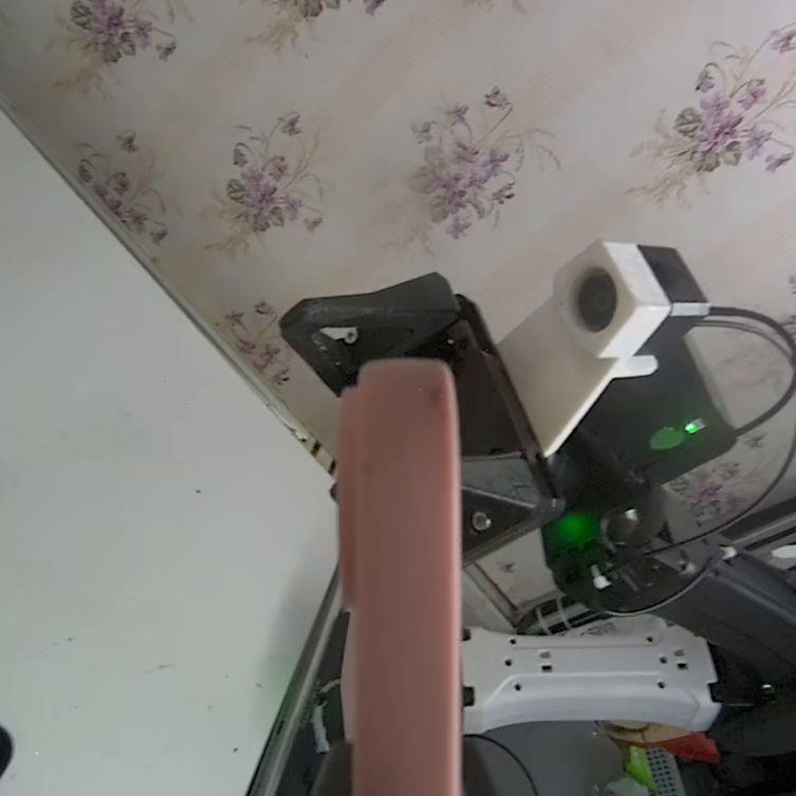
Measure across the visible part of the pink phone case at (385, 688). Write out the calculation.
Physical size: about 1.1 cm
Opposite edges: (345, 688), (458, 688)
Size in pixels = 458 - 345 = 113 px
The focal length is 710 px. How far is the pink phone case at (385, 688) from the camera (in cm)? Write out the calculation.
Distance from the camera = focal length * physical size / size in pixels = 710 * 1.1 / 113 = 6.9 cm
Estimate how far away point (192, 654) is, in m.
0.559
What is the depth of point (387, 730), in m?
0.068
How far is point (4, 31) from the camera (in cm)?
72.7
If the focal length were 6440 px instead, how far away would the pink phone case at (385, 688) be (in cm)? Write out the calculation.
Distance from the camera = focal length * physical size / size in pixels = 6440 * 1.1 / 113 = 62.7 cm
